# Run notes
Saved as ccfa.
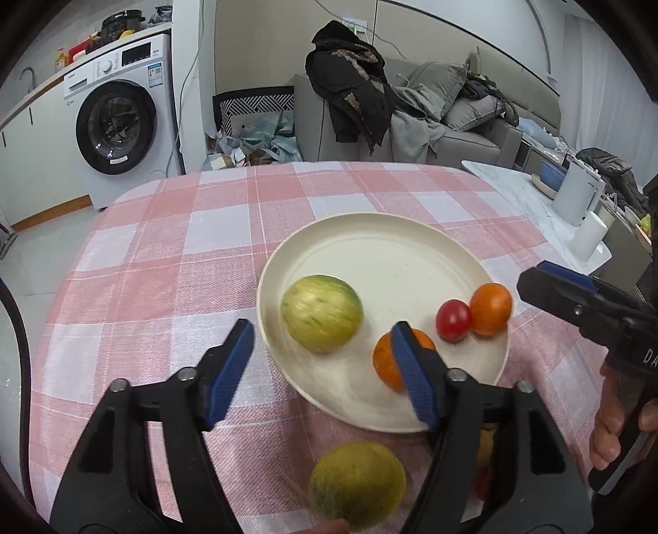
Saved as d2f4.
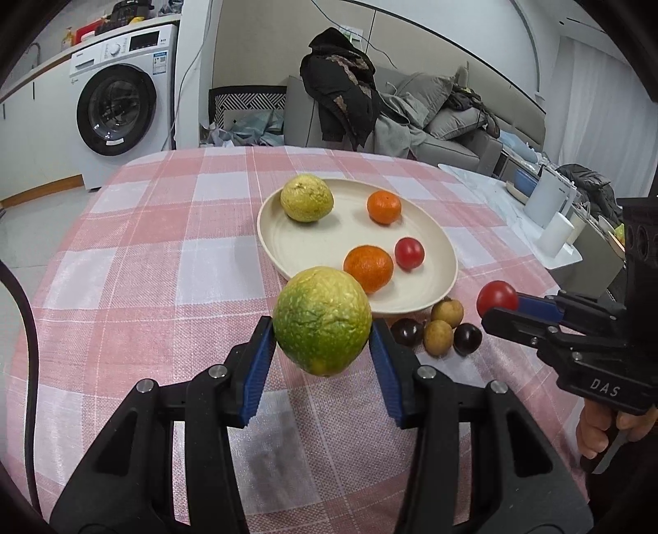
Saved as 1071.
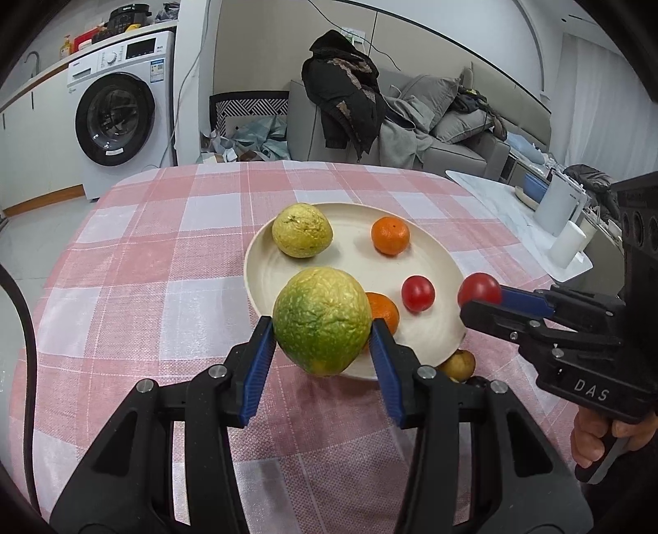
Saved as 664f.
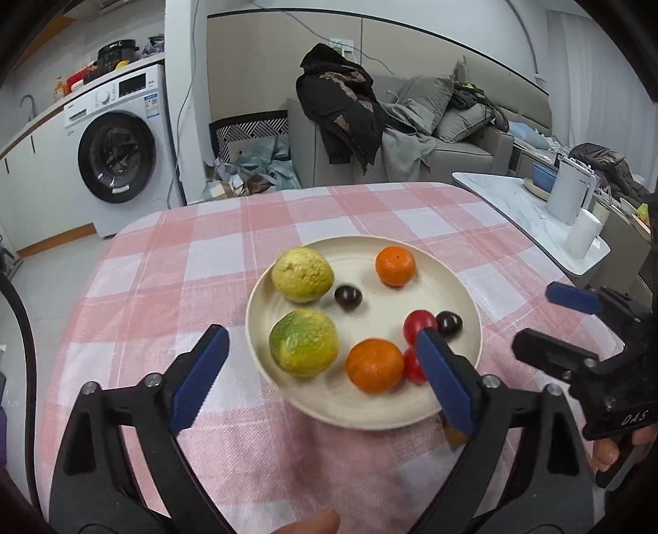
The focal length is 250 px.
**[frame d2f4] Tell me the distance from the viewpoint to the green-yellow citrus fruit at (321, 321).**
That's 0.097 m.

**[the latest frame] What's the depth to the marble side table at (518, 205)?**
0.646 m, roughly.

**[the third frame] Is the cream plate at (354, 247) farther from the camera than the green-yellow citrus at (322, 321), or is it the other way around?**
The cream plate is the more distant one.

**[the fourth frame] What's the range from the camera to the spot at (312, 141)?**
The camera is 1.001 m from the spot at (312, 141).

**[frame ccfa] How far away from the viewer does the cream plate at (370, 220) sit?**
About 0.243 m from the camera.

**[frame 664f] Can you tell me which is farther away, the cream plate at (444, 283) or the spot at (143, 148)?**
That's the spot at (143, 148).

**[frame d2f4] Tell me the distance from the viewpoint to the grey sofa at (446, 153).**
I'd estimate 1.232 m.

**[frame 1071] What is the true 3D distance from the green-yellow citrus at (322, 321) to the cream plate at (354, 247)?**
Estimated: 0.169 m.

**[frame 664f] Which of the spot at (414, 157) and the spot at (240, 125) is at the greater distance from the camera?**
The spot at (240, 125) is farther.

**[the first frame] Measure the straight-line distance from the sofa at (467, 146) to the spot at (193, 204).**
Somewhere around 1.356 m.

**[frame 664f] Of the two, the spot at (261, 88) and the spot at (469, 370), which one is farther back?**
The spot at (261, 88) is further away.

